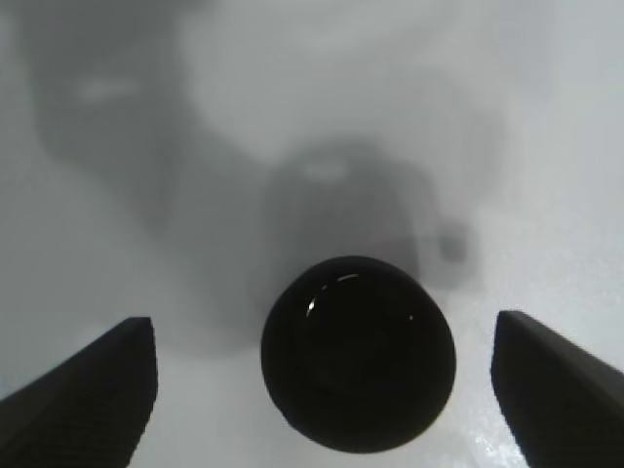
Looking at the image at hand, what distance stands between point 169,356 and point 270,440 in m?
0.053

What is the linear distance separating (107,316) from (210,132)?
84 mm

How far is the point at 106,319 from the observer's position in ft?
0.638

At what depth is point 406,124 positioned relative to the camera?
178 millimetres

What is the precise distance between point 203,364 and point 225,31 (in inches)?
5.01

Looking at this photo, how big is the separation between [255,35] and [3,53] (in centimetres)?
9.7

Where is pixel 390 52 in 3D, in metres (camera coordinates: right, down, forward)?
(0.028, -0.059, 0.176)

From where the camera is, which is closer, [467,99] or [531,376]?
[531,376]

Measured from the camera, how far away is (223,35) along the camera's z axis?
0.179 meters

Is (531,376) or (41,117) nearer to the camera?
(531,376)

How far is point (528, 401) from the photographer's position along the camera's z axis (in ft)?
0.338

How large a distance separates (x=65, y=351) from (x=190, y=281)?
5.9 cm

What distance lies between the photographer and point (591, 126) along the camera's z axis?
17.4 cm

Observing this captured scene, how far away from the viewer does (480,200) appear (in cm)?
18.0

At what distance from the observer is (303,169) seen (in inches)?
7.17

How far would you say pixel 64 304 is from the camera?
19.5 centimetres

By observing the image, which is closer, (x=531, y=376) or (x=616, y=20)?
(x=531, y=376)

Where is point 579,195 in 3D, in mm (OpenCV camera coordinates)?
(96, -8, 177)

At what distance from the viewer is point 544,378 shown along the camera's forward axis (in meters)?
0.096

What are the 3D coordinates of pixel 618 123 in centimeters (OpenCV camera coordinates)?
(10.8, -3.3, 17.3)

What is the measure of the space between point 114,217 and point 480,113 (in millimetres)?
142
